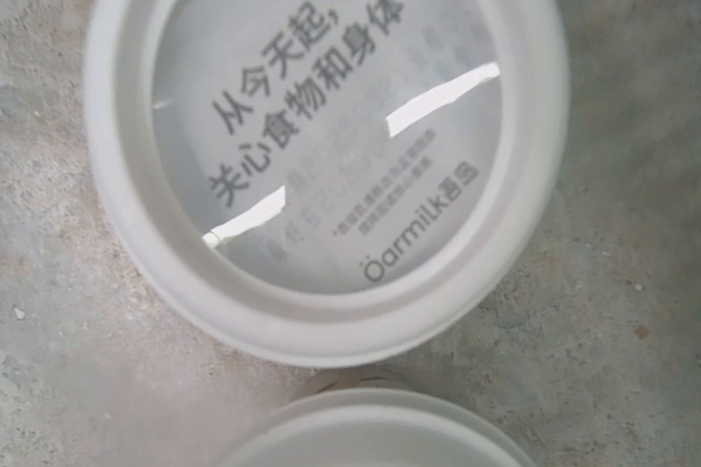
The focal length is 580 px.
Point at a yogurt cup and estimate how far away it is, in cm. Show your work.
Pixel: (331, 59)
Edge pixels: (87, 130), (566, 61)
Size in pixels = √((566 - 87)² + (130 - 61)²) = 484 px
Actual size ≈ 6.5 cm
Depth = focal length × actual size / size in pixels = 580 × 6.5 / 484 = 7.8 cm
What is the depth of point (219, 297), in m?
0.081
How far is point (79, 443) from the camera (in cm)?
16.6
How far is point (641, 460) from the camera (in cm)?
17.4
